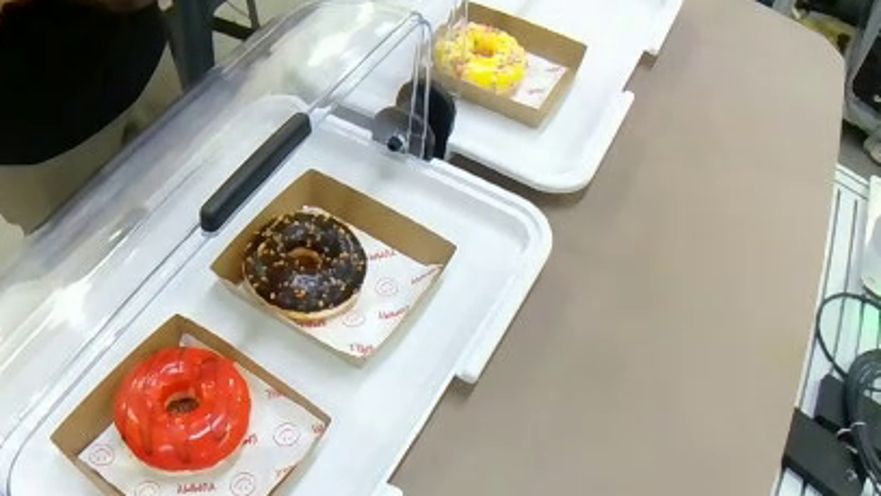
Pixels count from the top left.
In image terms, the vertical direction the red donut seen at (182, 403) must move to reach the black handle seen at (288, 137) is up.
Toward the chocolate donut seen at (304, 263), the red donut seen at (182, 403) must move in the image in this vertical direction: up.
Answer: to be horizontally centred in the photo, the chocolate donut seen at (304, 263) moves right.
